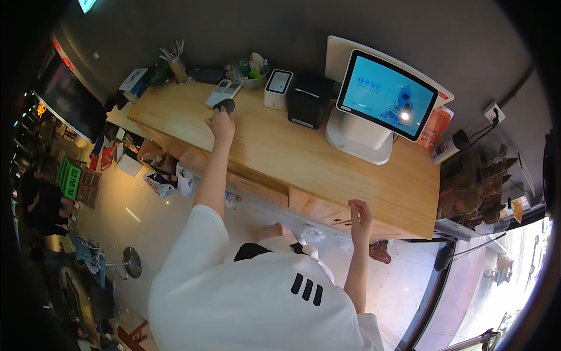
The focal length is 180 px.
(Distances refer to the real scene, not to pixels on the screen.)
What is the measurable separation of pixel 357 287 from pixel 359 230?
156 mm

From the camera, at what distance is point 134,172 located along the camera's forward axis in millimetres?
1678

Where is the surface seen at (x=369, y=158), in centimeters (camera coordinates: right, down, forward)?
(29.3, -5.8, 56.9)

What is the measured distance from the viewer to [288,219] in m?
1.446

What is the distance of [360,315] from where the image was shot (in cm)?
33.5

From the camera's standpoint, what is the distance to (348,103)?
0.401 meters

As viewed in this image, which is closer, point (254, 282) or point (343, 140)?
point (254, 282)

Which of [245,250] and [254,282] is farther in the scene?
[245,250]

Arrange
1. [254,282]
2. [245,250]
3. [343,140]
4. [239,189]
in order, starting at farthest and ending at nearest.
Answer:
[239,189]
[343,140]
[245,250]
[254,282]

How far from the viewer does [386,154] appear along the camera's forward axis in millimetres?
571

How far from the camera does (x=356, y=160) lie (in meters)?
0.572

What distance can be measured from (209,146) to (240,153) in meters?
0.123

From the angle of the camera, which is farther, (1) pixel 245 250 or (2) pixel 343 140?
(2) pixel 343 140

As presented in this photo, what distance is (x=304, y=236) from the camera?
1.409m

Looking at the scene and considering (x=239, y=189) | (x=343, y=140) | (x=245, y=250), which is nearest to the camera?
(x=245, y=250)

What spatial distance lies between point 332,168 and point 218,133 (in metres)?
0.372

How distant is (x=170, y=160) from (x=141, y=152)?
406mm

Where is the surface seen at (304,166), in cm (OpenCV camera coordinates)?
(6.7, -2.6, 58.1)

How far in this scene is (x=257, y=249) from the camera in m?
0.496

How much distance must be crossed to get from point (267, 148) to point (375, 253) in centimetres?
142.1

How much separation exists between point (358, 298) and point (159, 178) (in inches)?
74.38

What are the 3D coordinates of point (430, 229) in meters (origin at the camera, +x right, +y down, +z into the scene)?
(0.568, 0.214, 0.498)

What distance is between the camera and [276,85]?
62.7 cm
